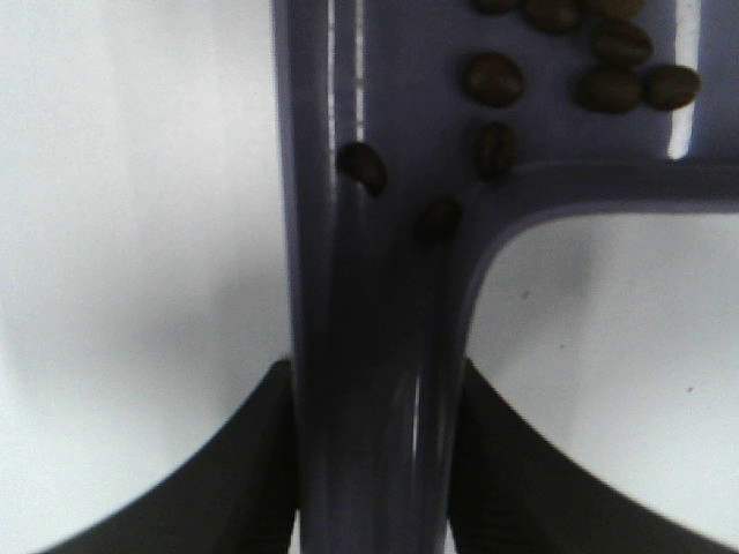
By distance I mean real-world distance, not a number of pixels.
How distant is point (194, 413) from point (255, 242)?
0.045 m

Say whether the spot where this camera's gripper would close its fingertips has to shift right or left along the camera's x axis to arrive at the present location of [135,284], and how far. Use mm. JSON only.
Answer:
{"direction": "left", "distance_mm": 48}

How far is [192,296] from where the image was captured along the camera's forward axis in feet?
0.392

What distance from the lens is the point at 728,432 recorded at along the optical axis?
0.448ft

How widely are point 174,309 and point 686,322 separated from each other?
11.1cm

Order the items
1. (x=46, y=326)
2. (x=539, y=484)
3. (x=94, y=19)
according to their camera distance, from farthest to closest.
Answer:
(x=46, y=326) → (x=94, y=19) → (x=539, y=484)

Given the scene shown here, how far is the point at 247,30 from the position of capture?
101 mm

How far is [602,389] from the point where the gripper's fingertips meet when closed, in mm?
55

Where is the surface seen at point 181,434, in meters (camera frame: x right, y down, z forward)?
(-0.043, 0.042, 0.133)

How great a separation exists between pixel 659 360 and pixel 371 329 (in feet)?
0.219

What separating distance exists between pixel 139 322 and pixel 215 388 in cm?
2.2

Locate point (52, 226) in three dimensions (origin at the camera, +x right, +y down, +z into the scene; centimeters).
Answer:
(-6.2, -0.5, 11.4)

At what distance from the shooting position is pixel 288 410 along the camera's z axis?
99 millimetres

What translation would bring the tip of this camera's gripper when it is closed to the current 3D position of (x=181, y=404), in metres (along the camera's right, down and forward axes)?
(-0.042, 0.003, 0.009)

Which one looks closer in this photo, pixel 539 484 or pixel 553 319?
pixel 539 484

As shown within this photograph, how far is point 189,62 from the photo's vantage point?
0.102 metres

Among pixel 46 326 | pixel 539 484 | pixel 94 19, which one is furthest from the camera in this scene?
pixel 46 326

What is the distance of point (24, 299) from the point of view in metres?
0.120

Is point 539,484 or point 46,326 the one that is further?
point 46,326

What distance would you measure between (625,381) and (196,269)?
9.8 cm

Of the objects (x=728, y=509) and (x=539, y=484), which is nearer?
(x=539, y=484)

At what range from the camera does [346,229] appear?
0.111 meters

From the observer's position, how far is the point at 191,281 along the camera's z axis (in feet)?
0.389

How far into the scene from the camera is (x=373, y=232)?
0.366 ft

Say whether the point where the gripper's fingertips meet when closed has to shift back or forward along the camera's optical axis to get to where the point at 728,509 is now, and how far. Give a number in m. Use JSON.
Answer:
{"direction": "forward", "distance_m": 0.026}

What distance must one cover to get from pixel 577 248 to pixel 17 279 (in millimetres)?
116

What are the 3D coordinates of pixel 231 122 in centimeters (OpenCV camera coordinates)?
(-2.5, -2.4, 10.6)
